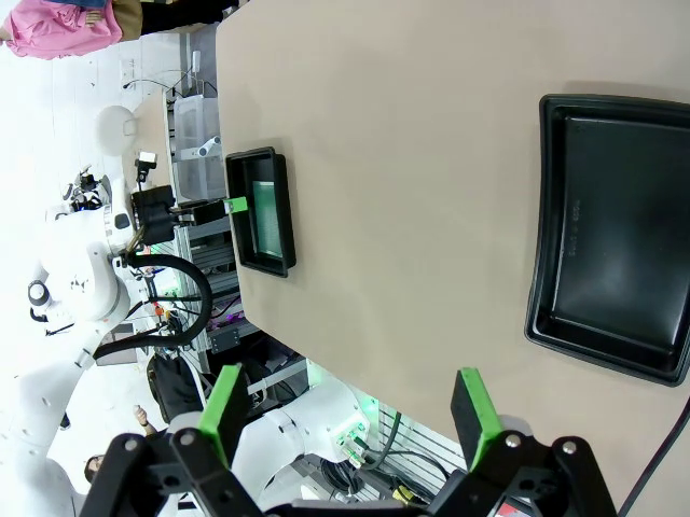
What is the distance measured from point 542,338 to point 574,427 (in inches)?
4.32

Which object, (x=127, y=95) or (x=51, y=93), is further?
(x=127, y=95)

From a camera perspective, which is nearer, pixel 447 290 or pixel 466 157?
pixel 466 157

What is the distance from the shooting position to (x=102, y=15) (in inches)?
56.14

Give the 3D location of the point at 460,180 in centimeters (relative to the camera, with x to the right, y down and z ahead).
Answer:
(10.7, -8.1, 33.3)

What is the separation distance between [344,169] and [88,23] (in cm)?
203.4

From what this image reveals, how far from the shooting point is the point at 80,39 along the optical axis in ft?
4.815

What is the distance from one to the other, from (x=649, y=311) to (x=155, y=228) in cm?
60.2

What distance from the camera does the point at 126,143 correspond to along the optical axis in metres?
1.652

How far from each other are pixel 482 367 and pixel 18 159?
10.287 ft

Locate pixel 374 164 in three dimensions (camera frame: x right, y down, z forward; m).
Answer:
(0.034, -0.115, 0.408)

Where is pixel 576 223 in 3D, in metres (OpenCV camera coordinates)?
(0.180, -0.036, 0.259)

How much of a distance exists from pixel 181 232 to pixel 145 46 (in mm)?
2169

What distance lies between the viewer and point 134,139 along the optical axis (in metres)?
1.690

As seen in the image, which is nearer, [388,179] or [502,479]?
[502,479]

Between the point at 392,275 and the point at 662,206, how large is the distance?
0.289 meters

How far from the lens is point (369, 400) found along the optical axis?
0.745 meters

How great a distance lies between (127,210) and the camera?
481mm

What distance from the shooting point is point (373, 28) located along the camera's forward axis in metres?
0.353

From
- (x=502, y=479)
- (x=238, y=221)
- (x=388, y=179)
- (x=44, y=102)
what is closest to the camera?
(x=502, y=479)

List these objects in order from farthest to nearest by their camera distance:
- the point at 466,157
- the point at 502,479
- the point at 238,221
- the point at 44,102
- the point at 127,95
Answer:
the point at 127,95 → the point at 44,102 → the point at 238,221 → the point at 466,157 → the point at 502,479

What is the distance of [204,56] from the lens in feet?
8.466

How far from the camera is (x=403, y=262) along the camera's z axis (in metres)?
0.414
